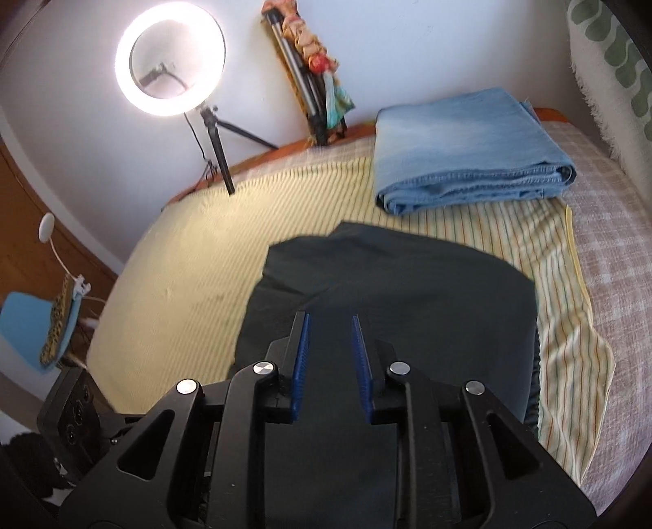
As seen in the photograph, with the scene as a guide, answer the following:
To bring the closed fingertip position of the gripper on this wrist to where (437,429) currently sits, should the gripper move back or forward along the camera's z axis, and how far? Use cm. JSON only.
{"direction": "back", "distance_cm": 8.2}

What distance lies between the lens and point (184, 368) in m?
0.254

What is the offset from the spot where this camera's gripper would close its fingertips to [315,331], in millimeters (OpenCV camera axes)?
(-10, 15, 44)

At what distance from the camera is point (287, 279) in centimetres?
22.2

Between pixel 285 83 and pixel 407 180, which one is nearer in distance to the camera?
pixel 407 180

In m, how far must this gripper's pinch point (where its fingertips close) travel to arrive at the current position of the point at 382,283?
0.055

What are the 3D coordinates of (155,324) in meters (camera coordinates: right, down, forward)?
(-0.281, 0.107, 0.330)

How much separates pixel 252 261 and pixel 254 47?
16.69 inches

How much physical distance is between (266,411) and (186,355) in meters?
0.271

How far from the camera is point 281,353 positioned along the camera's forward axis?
8.3 centimetres

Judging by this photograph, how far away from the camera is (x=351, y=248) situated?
0.687 ft

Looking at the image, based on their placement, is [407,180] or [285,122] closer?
[407,180]

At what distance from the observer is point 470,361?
108 mm

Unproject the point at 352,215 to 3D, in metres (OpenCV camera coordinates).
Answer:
(0.029, -0.052, 0.298)

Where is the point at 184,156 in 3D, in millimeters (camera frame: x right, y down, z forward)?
(-416, -296, 603)

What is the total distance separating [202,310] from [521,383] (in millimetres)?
343

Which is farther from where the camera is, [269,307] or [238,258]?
[238,258]

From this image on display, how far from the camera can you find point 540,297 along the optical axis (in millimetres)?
151

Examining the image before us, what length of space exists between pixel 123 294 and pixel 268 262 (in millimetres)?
507

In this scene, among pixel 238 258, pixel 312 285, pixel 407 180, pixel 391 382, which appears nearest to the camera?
pixel 391 382

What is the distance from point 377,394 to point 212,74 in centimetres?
52.5

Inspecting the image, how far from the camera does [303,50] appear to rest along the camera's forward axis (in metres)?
0.309

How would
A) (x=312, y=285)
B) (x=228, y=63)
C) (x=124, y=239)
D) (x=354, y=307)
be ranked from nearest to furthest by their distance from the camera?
(x=354, y=307) → (x=312, y=285) → (x=228, y=63) → (x=124, y=239)

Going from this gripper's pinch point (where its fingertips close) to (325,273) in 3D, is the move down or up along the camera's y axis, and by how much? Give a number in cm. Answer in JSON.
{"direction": "up", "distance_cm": 2.5}

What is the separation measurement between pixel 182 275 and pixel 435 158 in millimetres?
410

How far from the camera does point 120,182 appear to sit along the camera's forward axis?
69.9 centimetres

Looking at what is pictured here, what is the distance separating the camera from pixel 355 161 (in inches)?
14.24
